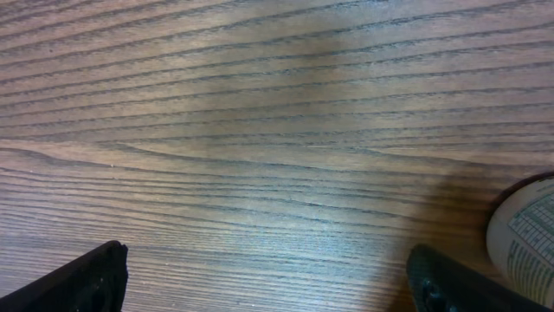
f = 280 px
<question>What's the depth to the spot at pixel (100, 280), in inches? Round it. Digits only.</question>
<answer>3</answer>
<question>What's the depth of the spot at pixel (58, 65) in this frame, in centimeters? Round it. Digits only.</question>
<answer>15</answer>
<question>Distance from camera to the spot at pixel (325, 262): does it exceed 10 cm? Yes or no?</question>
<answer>yes</answer>
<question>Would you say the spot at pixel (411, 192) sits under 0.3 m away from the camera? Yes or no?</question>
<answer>yes</answer>
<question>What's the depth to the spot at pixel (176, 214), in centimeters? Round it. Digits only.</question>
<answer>18</answer>
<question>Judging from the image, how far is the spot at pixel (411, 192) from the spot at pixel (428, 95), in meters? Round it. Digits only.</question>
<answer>0.05</answer>
